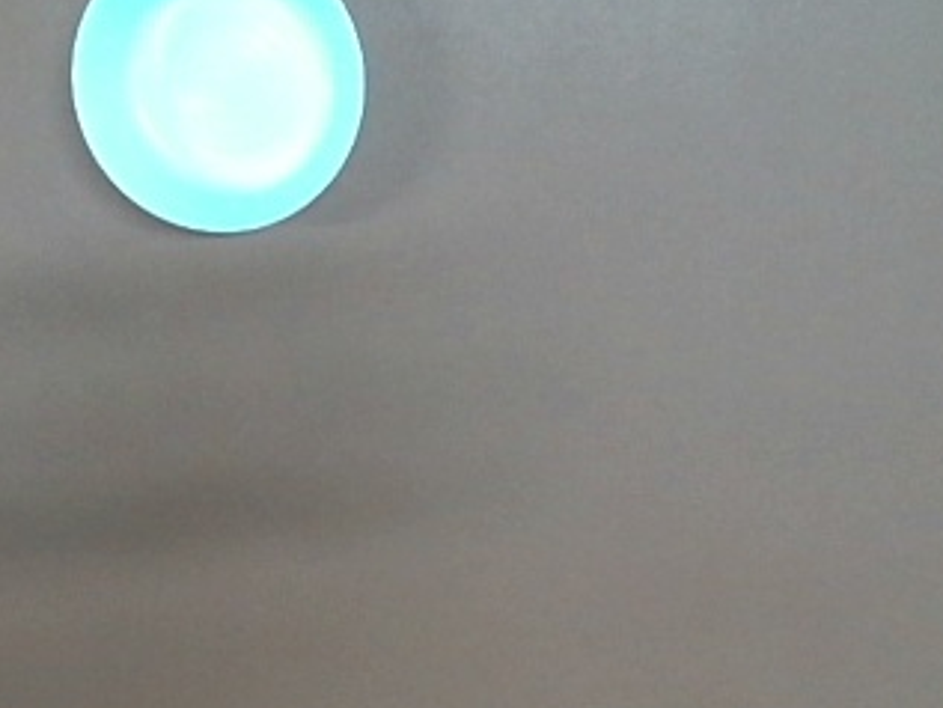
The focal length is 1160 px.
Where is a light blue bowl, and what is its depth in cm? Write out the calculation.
Location: (221, 52)
Endpoints: (72, 81), (364, 81)
Size in the image = 364 − 72 = 292 px
True size ≈ 12.1 cm
Distance = focal length × true size / size in the image = 1160 × 12.1 / 292 = 48.1 cm
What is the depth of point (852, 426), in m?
0.55
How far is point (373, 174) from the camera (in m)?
0.52
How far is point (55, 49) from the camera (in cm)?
50.4
